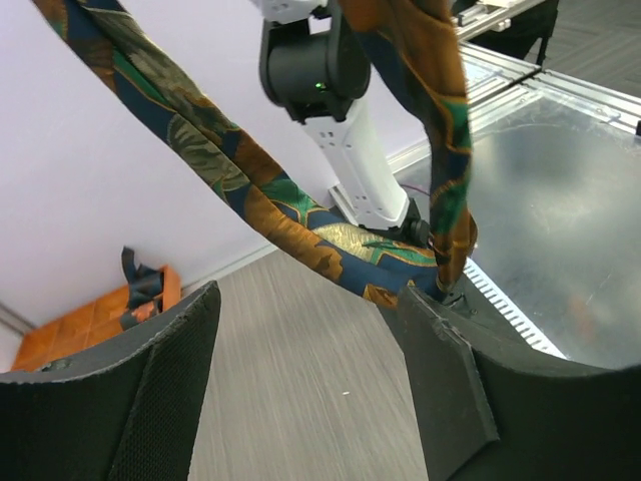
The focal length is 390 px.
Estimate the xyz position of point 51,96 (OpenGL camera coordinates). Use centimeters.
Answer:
(-43.7, 23.6, -62.9)

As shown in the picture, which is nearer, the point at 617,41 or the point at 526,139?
the point at 526,139

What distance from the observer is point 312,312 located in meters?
0.66

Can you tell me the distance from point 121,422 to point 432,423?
0.257ft

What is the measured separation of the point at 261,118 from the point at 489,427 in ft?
2.45

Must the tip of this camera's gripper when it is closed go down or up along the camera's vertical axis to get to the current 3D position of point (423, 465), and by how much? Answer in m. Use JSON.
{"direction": "down", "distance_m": 0.235}

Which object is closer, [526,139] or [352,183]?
[352,183]

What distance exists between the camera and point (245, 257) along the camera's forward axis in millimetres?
866

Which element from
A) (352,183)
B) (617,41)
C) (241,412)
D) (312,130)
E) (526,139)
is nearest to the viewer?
(312,130)

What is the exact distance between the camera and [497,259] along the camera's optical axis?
605 mm

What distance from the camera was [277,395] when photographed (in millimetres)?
573

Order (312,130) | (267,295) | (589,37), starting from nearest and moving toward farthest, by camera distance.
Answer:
(312,130), (267,295), (589,37)

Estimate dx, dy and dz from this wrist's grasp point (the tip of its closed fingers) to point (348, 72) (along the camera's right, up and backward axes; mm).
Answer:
(27, 169, -199)

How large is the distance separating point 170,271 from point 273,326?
0.30 metres

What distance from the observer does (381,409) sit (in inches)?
19.91

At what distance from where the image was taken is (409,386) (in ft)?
1.69

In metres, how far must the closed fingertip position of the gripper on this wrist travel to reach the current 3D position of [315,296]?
0.54

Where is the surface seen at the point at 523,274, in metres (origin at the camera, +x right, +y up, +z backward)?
(0.294, -0.046, -0.570)

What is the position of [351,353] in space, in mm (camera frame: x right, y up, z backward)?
(44, -163, -579)

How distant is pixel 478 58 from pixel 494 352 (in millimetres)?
1222

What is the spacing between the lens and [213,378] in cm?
63.5

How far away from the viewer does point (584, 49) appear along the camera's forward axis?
207.4cm

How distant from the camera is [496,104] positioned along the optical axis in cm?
89.9

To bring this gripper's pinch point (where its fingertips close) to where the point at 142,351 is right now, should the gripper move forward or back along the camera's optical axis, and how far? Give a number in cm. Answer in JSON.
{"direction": "back", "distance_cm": 6.6}

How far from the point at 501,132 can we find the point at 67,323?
99.9 cm

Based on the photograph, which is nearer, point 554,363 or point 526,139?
point 554,363

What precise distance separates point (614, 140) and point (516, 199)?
0.21m
